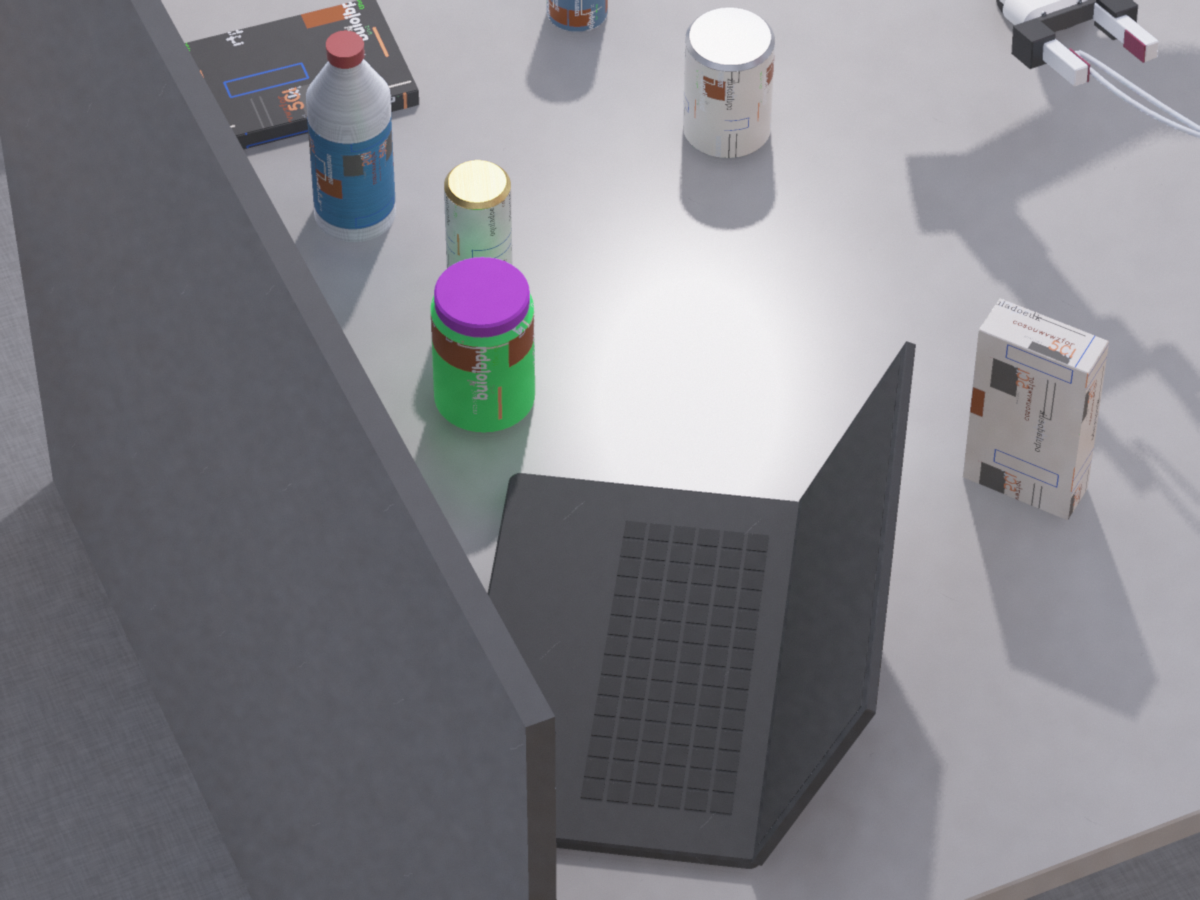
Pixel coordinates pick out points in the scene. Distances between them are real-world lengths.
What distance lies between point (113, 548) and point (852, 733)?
119.3cm

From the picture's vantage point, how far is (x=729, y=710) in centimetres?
308.4

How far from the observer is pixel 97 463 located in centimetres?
380.1

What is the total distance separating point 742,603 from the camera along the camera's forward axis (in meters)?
3.15

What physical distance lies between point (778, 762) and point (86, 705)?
1.09 meters

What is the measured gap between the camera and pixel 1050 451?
3.17m

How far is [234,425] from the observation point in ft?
10.29

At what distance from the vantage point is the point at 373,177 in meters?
3.36

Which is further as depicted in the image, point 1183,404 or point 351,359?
point 1183,404

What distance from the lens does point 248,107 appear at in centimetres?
348.1

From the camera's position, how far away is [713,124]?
3.44 m

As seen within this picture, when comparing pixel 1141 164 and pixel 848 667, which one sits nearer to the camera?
pixel 848 667

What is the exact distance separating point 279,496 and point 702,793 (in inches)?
14.98

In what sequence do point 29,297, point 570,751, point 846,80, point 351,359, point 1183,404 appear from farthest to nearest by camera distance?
point 29,297 → point 846,80 → point 1183,404 → point 570,751 → point 351,359

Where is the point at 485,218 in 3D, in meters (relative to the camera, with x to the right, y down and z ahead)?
(-0.090, -0.182, 3.261)

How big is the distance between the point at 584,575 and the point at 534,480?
0.10 metres

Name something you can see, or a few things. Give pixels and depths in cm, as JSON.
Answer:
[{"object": "jar", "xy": [483, 345], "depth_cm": 318.9}, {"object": "box", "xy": [1034, 408], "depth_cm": 314.4}]

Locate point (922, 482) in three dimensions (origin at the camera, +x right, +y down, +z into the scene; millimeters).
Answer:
(252, 25, 3242)
